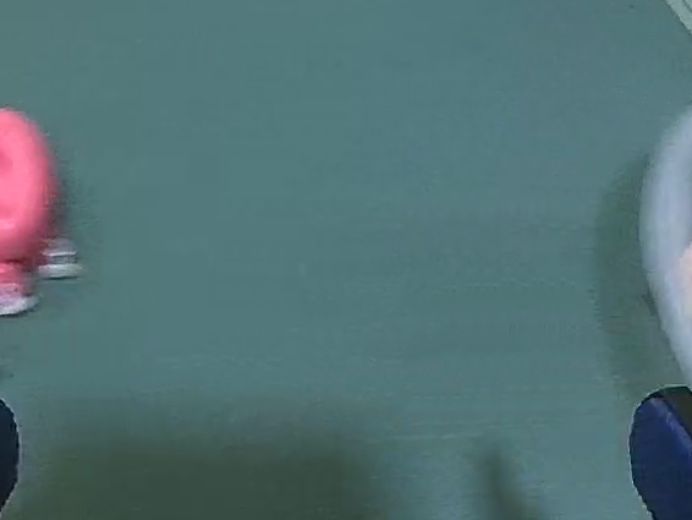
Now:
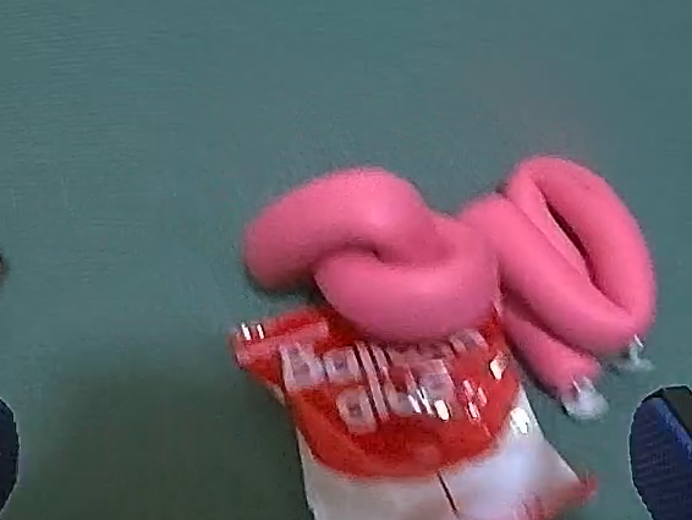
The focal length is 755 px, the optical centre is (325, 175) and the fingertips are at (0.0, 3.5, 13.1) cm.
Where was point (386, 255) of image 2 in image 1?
out of view
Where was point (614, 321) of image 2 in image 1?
out of view
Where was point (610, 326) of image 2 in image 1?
out of view
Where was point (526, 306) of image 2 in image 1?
out of view
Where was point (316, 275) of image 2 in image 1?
out of view
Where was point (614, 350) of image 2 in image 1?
[17, 252]
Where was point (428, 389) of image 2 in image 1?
out of view
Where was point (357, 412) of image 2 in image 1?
out of view
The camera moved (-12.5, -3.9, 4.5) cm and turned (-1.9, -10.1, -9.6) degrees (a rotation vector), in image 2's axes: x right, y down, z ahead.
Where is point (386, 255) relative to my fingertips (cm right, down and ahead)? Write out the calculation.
In image 1: out of view, so can't triangulate
Estimated depth ≈ 15.4 cm
Right of the camera = (x − centre x) × depth / focal length = (386 − 325) × 15.4 / 755 = 1.2 cm
Down from the camera = (y − centre y) × depth / focal length = (255 − 175) × 15.4 / 755 = 1.6 cm
From the fingertips = (right, down, depth) − fingertips = (1.2, 1.6, 15.4) − (0.0, 3.5, 13.1) = (1.2, -1.9, 2.3) cm
Would closing now pinch that exact spot? no
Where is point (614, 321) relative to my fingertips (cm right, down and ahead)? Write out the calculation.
In image 1: out of view, so can't triangulate
Estimated depth ≈ 16.8 cm
Right of the camera ≈ 6.9 cm
Down from the camera ≈ 3.5 cm
From the fingertips = (right, down, depth) − fingertips = (6.9, 3.5, 16.8) − (0.0, 3.5, 13.1) = (6.9, 0.0, 3.7) cm
Would closing now pinch that exact spot? no
